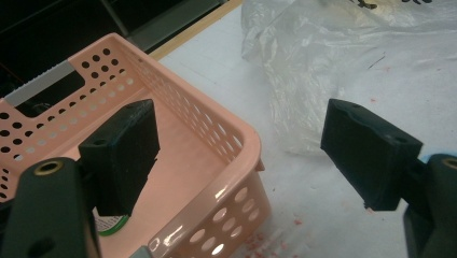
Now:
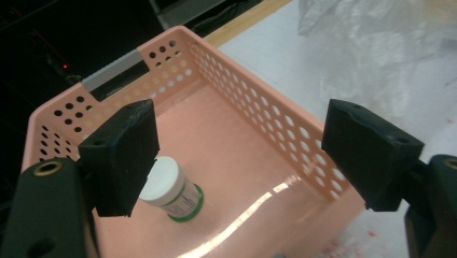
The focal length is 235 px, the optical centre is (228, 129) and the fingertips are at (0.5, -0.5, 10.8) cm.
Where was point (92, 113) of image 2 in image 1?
[21, 131]
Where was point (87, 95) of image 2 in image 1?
[13, 111]
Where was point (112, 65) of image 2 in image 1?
[39, 77]
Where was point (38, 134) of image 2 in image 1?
out of view
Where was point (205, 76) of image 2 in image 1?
[146, 84]
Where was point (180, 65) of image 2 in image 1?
[119, 73]
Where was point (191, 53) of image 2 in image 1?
[128, 60]
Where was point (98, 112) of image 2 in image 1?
[30, 129]
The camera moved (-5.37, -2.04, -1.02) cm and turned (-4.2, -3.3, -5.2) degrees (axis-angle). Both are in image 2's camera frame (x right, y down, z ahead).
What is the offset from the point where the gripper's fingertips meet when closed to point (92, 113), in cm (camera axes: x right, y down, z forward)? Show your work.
Match in image 1: (21, 131)
Lens distortion: small
With the camera's turn undone = (21, 131) rotated by (4.2, 3.3, 5.2) degrees = (44, 97)
Shift in x = 44 - 92 = -48 px
Pixels from centre = 44 - 228 = -184 px
Depth = (focal length * move right - pixels from centre * move ahead) / shift = (235 * (-5.37) - (-184) * (-1.02)) / (-48) = (-1261.95 - 187.68) / (-48) = -1449.63 / (-48) = 30.2 cm
Right of the camera ~ -17.7 cm
Down from the camera ~ -2.1 cm
Offset = (right, down, depth) - fingertips = (-17.7, -2.1, 30.2) - (0.5, -0.5, 10.8) = (-18.2, -1.6, 19.4) cm
Between the fingers? no
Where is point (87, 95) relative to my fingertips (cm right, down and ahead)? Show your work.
Match in image 1: (13, 111)
Lens distortion: small
With the camera's turn undone = (13, 111) rotated by (4.2, 3.3, 5.2) degrees = (38, 77)
Shift in x = 38 - 87 = -49 px
Pixels from centre = 38 - 228 = -190 px
Depth = (focal length * move right - pixels from centre * move ahead) / shift = (235 * (-5.37) - (-190) * (-1.02)) / (-49) = (-1261.95 - 193.8) / (-49) = -1455.75 / (-49) = 29.7 cm
Right of the camera ~ -18.0 cm
Down from the camera ~ -4.4 cm
Offset = (right, down, depth) - fingertips = (-18.0, -4.4, 29.7) - (0.5, -0.5, 10.8) = (-18.5, -3.9, 18.9) cm
Between the fingers? no
